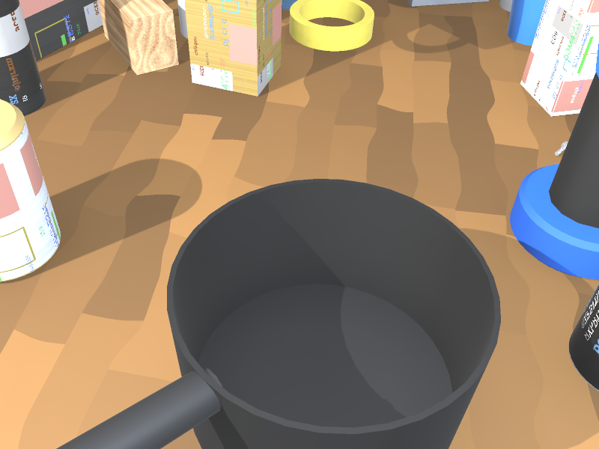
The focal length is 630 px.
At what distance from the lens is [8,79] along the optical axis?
563mm

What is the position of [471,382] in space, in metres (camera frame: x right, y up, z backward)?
(0.077, -0.071, -0.282)

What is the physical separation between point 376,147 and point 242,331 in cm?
24.2

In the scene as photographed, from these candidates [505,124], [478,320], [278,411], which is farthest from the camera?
[505,124]

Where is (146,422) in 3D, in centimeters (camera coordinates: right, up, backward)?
(-6.3, -8.1, -25.7)

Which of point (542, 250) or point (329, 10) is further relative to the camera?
point (329, 10)

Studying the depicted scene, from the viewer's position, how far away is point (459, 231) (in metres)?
0.354

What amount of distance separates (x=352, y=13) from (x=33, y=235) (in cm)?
48.6

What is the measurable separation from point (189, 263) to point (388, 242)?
0.130 metres

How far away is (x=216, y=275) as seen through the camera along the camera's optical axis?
0.385 m

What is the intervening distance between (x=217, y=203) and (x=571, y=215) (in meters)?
0.270

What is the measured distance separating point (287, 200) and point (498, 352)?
0.560ft

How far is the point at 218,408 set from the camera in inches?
11.05

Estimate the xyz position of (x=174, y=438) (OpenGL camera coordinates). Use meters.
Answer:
(-0.053, -0.091, -0.267)

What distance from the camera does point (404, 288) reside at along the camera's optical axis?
415 millimetres

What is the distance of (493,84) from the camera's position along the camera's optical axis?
0.663 meters

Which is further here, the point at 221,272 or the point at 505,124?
the point at 505,124

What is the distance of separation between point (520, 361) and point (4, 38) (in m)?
0.489

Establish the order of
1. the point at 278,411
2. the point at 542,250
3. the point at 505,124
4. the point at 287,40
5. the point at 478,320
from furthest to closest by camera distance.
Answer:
1. the point at 287,40
2. the point at 505,124
3. the point at 542,250
4. the point at 278,411
5. the point at 478,320

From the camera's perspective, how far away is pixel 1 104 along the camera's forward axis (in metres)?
0.407

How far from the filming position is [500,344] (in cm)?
41.5

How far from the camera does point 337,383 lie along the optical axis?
38.4 cm
